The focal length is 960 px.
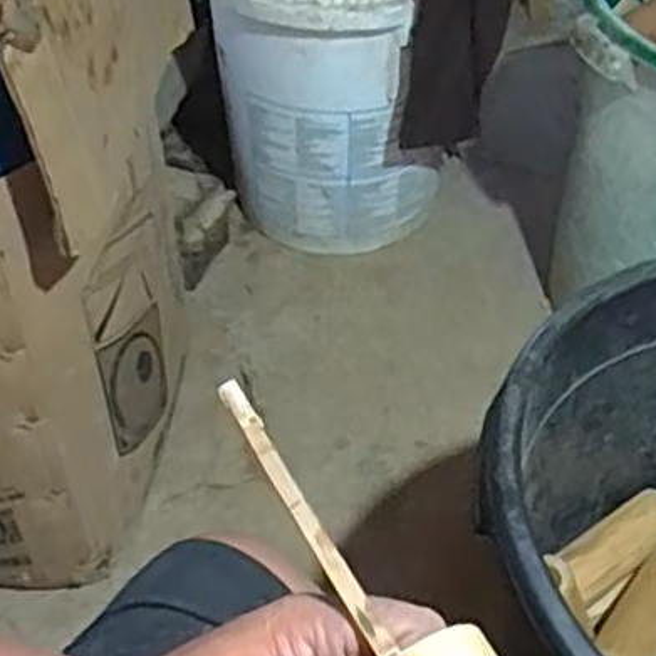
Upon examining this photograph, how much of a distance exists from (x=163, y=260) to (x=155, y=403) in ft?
0.62

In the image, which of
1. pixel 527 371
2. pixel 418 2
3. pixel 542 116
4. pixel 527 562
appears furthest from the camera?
pixel 542 116

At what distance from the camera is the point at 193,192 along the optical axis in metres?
1.53

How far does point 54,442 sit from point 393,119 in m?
0.70

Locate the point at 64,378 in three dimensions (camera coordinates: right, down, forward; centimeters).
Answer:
(-25.8, 4.9, 97.6)

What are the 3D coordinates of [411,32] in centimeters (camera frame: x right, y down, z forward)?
(11.6, -40.4, 130.5)

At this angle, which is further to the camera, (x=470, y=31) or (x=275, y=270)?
(x=275, y=270)

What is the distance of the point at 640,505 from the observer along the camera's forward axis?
0.92m

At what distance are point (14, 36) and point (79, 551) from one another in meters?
0.64

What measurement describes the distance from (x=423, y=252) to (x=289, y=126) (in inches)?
13.02

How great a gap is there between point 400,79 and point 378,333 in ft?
1.26

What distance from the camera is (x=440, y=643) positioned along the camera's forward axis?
287 millimetres

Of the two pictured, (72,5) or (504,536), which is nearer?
(504,536)

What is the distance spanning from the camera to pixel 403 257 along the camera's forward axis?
63.25 inches

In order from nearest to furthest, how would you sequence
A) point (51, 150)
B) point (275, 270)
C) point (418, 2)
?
point (51, 150) → point (418, 2) → point (275, 270)

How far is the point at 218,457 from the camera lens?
4.284 ft

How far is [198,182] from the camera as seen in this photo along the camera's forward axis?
155.8 cm

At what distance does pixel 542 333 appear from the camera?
27.99 inches

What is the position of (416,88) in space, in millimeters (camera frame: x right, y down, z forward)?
(129, -346, 1376)

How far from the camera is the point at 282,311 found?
60.04 inches

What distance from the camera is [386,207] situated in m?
1.55

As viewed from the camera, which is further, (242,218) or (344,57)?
(242,218)

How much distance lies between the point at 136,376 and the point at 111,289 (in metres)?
0.15
